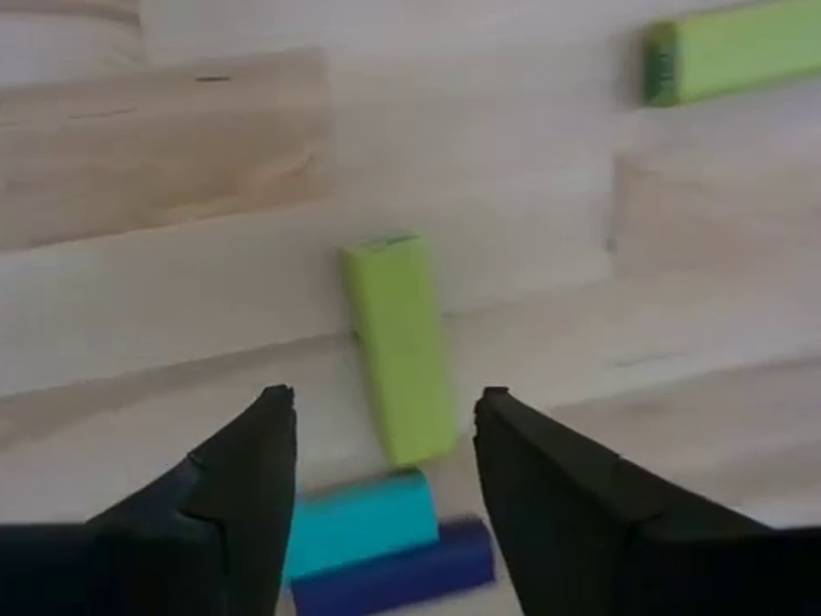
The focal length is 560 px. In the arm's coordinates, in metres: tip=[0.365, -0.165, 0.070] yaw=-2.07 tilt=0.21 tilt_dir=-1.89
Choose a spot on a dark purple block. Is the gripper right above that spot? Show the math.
Dark purple block: at (413, 575)
Where the gripper would land: (319, 301)
Error right in the image ~ 0.031 m
Error up in the image ~ -0.104 m
Image right, in the arm's axes = (cos(yaw), sin(yaw)) = (cos(-2.07), sin(-2.07)) = (-0.479, -0.878)
Image up, in the arm's axes = (-sin(yaw), cos(yaw)) = (0.878, -0.479)
Move = error right * image right + error up * image up = 0.031 * (-0.479, -0.878) + (-0.104) * (0.878, -0.479) = (-0.106, 0.023) m
New position = tip + move = (0.365, -0.165) + (-0.106, 0.023) = (0.259, -0.142) m
Length of the move = sqrt((-0.106)**2 + 0.023**2) = 0.108 m
Lined up (within 0.02 m)? 0.108 >= 0.02, so no
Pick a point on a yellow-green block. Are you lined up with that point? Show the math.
Yellow-green block: at (387, 264)
Where the gripper would land: (319, 301)
Error right in the image ~ 0.019 m
Error up in the image ~ 0.014 m
Image right, in the arm's axes = (cos(yaw), sin(yaw)) = (cos(-2.07), sin(-2.07)) = (-0.479, -0.878)
Image up, in the arm's axes = (-sin(yaw), cos(yaw)) = (0.878, -0.479)
Move = error right * image right + error up * image up = 0.019 * (-0.479, -0.878) + 0.014 * (0.878, -0.479) = (0.003, -0.023) m
New position = tip + move = (0.365, -0.165) + (0.003, -0.023) = (0.368, -0.188) m
Length of the move = sqrt(0.003**2 + (-0.023)**2) = 0.023 m
Lined up (within 0.02 m)? 0.023 >= 0.02, so no
